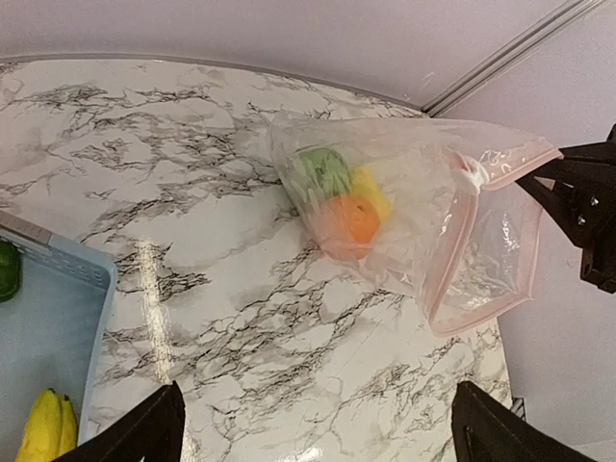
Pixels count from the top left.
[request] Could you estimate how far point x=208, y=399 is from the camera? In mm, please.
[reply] 292 millimetres
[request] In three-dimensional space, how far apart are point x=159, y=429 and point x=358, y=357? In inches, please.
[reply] 13.9 inches
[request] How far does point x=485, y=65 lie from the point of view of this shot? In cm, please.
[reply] 58.1 centimetres
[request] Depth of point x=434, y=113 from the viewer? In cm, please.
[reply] 72.4 centimetres
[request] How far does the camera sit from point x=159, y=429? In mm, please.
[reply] 76 millimetres
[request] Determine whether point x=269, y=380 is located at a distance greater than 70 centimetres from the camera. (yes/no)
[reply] No
